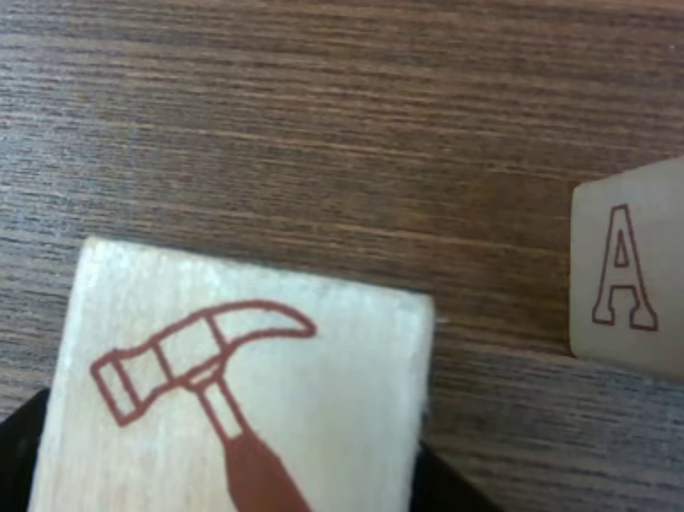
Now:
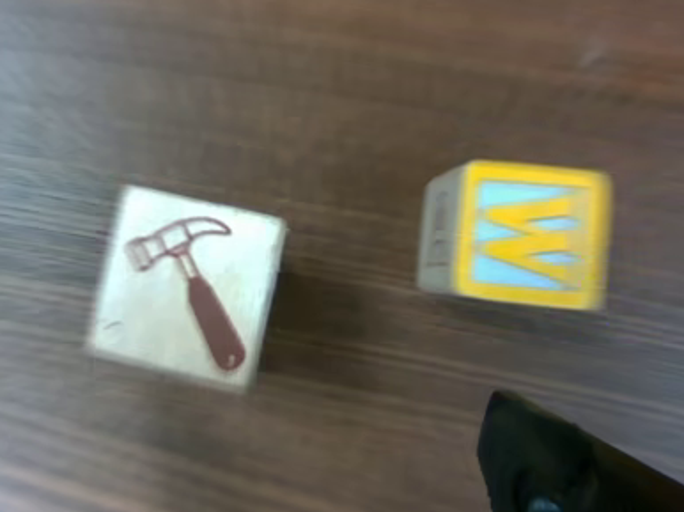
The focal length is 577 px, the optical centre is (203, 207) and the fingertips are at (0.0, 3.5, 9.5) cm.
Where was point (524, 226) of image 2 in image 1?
out of view
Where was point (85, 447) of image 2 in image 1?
out of view
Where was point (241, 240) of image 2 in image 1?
[342, 348]
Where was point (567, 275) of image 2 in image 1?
out of view
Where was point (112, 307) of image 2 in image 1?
[66, 501]
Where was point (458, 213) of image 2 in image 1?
out of view
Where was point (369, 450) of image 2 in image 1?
out of view
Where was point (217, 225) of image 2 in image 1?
[283, 318]
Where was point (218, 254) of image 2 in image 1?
[286, 375]
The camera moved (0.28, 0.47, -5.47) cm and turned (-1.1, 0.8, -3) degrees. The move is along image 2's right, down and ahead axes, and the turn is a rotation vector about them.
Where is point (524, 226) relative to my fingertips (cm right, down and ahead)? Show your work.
In image 1: out of view, so can't triangulate
Depth by eye: about 12.5 cm
Right of the camera = (x - centre x) * depth / focal length = (524 - 203) * 12.5 / 577 = 7.0 cm
Down from the camera = (y - centre y) * depth / focal length = (226 - 207) * 12.5 / 577 = 0.4 cm
Offset = (right, down, depth) - fingertips = (7.0, 0.4, 12.5) - (0.0, 3.5, 9.5) = (7.0, -3.1, 3.0) cm
Between the fingers? no
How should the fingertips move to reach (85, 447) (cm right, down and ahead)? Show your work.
In image 1: out of view, so can't triangulate
Depth by eye: about 15.8 cm
Right of the camera = (x - centre x) * depth / focal length = (85 - 203) * 15.8 / 577 = -3.2 cm
Down from the camera = (y - centre y) * depth / focal length = (447 - 207) * 15.8 / 577 = 6.6 cm
Offset = (right, down, depth) - fingertips = (-3.2, 6.6, 15.8) - (0.0, 3.5, 9.5) = (-3.2, 3.1, 6.3) cm
Between the fingers? no
